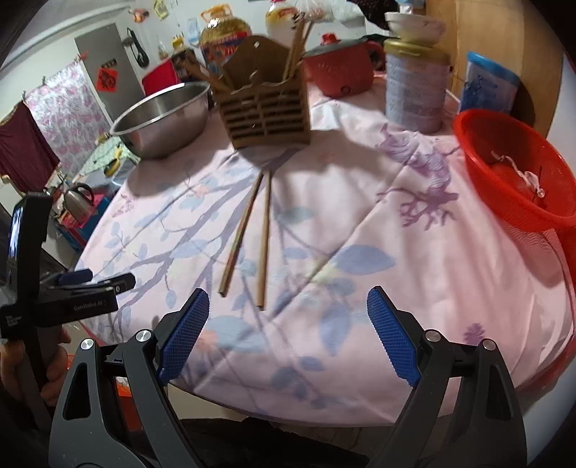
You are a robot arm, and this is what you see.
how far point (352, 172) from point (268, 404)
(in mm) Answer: 297 millimetres
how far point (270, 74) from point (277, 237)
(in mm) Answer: 271 millimetres
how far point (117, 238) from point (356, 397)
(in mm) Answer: 418 millimetres
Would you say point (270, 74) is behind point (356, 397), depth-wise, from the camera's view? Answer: yes
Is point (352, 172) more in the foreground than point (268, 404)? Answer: no
